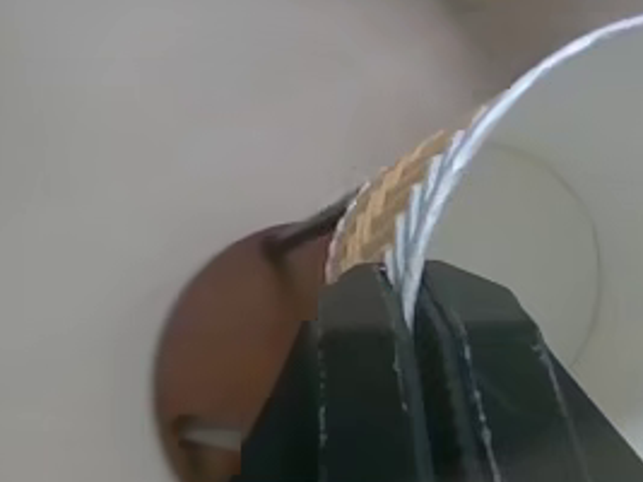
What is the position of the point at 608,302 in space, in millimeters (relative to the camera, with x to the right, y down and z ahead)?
(50, 11, 168)

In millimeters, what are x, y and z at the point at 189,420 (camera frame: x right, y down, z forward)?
(-42, 56, 298)

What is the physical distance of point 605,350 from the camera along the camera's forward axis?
0.17 m

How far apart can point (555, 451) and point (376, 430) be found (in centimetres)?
1.3

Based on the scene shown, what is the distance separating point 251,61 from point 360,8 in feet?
0.15

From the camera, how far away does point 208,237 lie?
31.1 cm

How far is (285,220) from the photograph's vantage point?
320 mm

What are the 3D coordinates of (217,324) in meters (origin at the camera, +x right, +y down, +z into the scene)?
(-0.033, 0.026, 0.306)

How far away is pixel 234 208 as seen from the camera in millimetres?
316

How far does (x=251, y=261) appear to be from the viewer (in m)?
0.31

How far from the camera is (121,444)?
0.29 metres

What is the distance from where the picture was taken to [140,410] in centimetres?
29.6

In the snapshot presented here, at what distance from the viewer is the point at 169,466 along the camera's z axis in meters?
0.30

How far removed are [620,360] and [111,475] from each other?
179 millimetres

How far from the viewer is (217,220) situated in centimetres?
31.3
